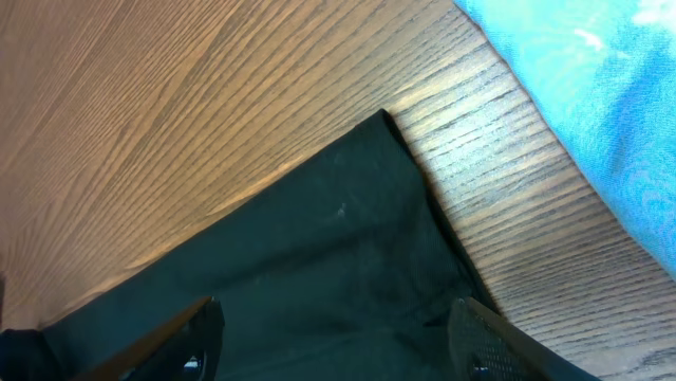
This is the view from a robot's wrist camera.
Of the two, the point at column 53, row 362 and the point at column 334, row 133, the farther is the point at column 53, row 362.
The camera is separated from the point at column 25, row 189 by 0.439 m.
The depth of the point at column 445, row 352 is 0.191 m.
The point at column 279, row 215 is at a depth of 0.243 m.
